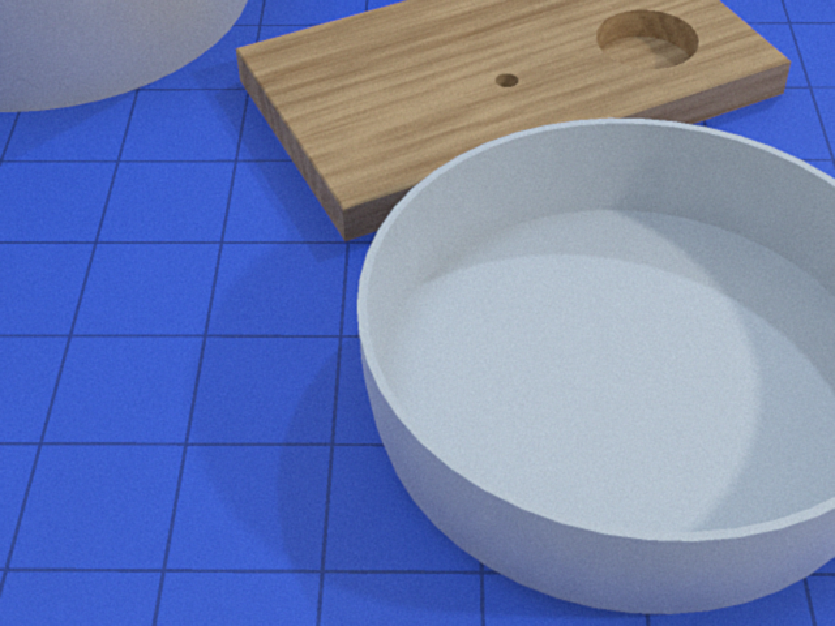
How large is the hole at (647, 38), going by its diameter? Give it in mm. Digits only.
30
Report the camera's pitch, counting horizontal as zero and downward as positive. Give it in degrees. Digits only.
47
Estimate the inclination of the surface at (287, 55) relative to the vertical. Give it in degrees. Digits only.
90
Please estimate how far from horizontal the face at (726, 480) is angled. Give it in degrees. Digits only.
0
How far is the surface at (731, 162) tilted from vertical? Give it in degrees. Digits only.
1
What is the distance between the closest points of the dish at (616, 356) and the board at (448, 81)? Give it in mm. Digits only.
15
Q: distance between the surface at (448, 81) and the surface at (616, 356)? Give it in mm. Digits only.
104
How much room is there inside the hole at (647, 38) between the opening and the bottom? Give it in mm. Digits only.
10
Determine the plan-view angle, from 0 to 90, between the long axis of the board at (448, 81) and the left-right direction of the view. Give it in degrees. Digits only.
26
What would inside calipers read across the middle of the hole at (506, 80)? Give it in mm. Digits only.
7
